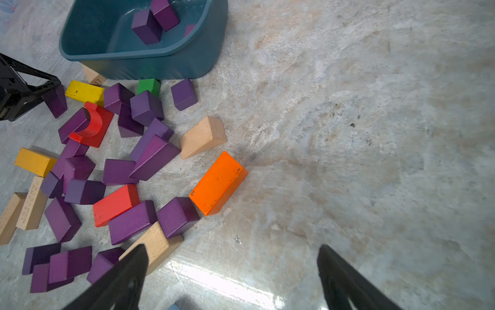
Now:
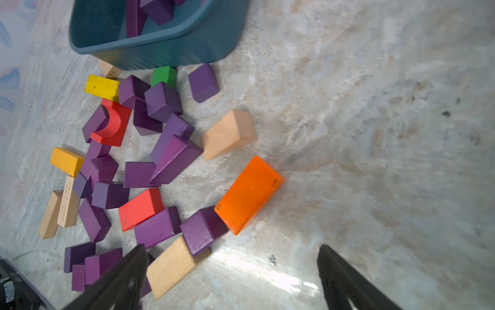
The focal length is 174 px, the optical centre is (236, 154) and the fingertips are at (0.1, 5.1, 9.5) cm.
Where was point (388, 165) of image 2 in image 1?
[319, 160]
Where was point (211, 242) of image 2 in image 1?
[184, 227]
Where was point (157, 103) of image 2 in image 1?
[141, 108]
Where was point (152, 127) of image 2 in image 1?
[135, 129]
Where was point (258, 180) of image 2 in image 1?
[225, 170]
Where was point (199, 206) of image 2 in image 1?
[175, 198]
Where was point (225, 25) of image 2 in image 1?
[203, 52]
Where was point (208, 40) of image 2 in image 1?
[190, 61]
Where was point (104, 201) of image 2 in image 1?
[79, 197]
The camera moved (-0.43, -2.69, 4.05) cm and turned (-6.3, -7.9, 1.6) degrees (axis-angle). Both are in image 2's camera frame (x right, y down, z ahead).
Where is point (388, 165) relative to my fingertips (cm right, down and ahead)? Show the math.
Same point in image 1: (319, 160)
Lens distortion: small
Without the rotation = (319, 160) rotated by (6.3, 7.9, -1.6) degrees = (351, 138)
Shift in x = 351 - 388 = -37 px
Pixels from centre = 351 - 236 = 115 px
Depth = (focal length * move right - pixels from centre * move ahead) / shift = (174 * (-0.43) - 115 * 4.05) / (-37) = (-74.82 - 465.75) / (-37) = -540.57 / (-37) = 14.6 cm
Right of the camera = (x - centre x) * depth / focal length = (388 - 236) * 14.6 / 174 = 12.8 cm
Down from the camera = (y - centre y) * depth / focal length = (165 - 154) * 14.6 / 174 = 0.9 cm
From the fingertips = (right, down, depth) - fingertips = (12.8, 0.9, 14.6) - (0.1, 5.1, 9.5) = (12.7, -4.2, 5.1) cm
Is that point where the fingertips would close? no
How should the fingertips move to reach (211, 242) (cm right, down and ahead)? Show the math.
Same point in image 1: (184, 227)
Lens distortion: small
Without the rotation = (184, 227) rotated by (6.3, 7.9, -1.6) degrees = (212, 205)
Shift in y = 205 - 242 = -37 px
Pixels from centre = 205 - 154 = 51 px
Depth = (focal length * move down - pixels from centre * move ahead) / shift = (174 * (-2.69) - 51 * 4.05) / (-37) = (-468.06 - 206.55) / (-37) = -674.61 / (-37) = 18.2 cm
Right of the camera: about -2.6 cm
Down from the camera: about 8.6 cm
From the fingertips = (right, down, depth) - fingertips = (-2.6, 8.6, 18.2) - (0.1, 5.1, 9.5) = (-2.7, 3.5, 8.7) cm
Is that point where the fingertips would close? no
